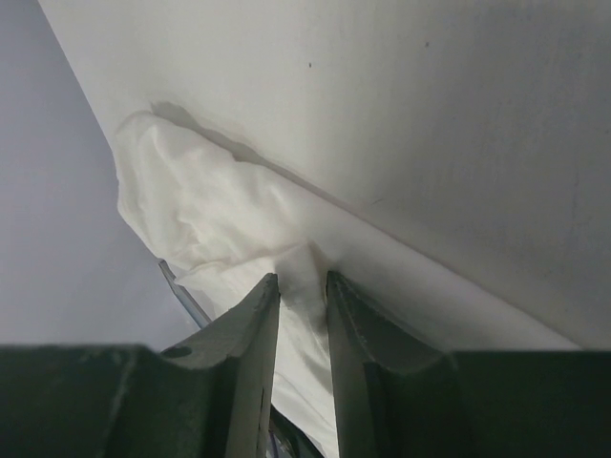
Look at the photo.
Tell me how far into the scene the white t-shirt at pixel [210, 210] sits, measured from the camera. Use centimetres.
Answer: Looking through the camera, the white t-shirt at pixel [210, 210] is about 19.3 cm away.
Do you think pixel [215, 266] or pixel [365, 322] is closer to the camera?
Answer: In this photo, of pixel [215, 266] and pixel [365, 322], the one closer to the camera is pixel [365, 322].
Looking at this photo, is pixel [247, 244] or pixel [181, 297] farther from where the picture was taken?
Answer: Given pixel [247, 244] and pixel [181, 297], the farther one from the lens is pixel [181, 297].
Judging from the image, how far is pixel [469, 317] from the white t-shirt at pixel [210, 210] in centimetres?
Answer: The 3D distance between pixel [469, 317] and the white t-shirt at pixel [210, 210] comes to 13.6 cm.
